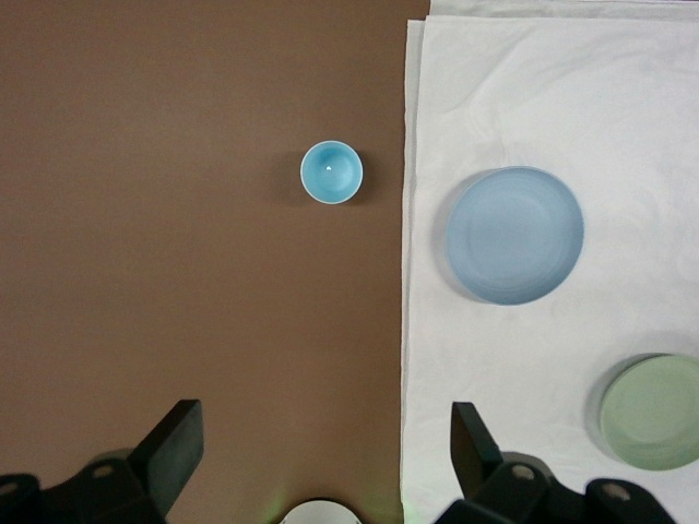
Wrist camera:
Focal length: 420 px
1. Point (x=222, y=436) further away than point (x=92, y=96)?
yep
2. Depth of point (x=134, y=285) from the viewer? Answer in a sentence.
The z-distance from the camera to point (x=134, y=285) is 63.1 cm.
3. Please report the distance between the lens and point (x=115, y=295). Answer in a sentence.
The distance between the camera and point (x=115, y=295) comes out to 63.4 cm.
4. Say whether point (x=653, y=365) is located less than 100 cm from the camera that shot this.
yep
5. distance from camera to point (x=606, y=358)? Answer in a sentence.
The range from the camera to point (x=606, y=358) is 65.3 cm.
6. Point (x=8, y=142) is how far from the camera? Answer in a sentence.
Looking through the camera, point (x=8, y=142) is about 58.9 cm away.
